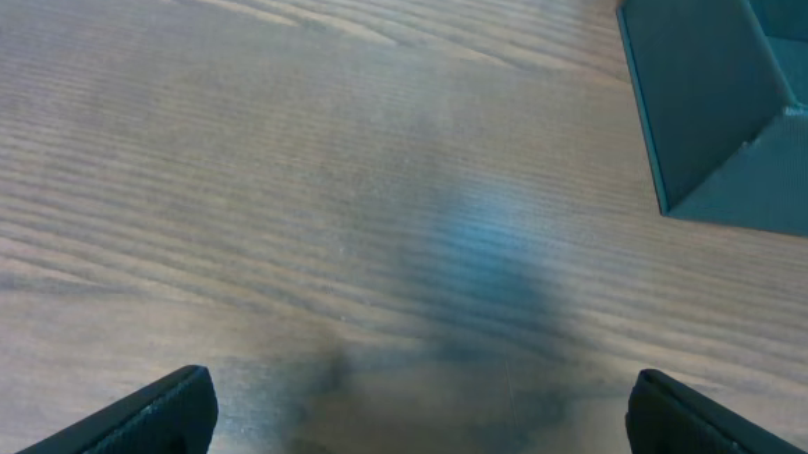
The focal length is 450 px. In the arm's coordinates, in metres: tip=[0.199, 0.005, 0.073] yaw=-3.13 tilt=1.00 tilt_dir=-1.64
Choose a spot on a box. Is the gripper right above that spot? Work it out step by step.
Box: at (744, 46)
Where the gripper would land: (385, 440)
Error right in the image ≈ 0.142 m
Error up in the image ≈ 0.149 m
Image right, in the arm's axes = (cos(yaw), sin(yaw)) = (cos(-3.13), sin(-3.13)) = (-1.000, -0.012)
Image up, in the arm's axes = (-sin(yaw), cos(yaw)) = (0.012, -1.000)
Move = error right · image right + error up · image up = 0.142 · (-1.000, -0.012) + 0.149 · (0.012, -1.000) = (-0.140, -0.151) m
Target = tip + move = (0.199, 0.005) + (-0.140, -0.151) = (0.059, -0.146) m
Length of the move = √((-0.140)² + (-0.151)²) = 0.206 m
Lined up (within 0.02 m)? 0.206 ≥ 0.02, so no
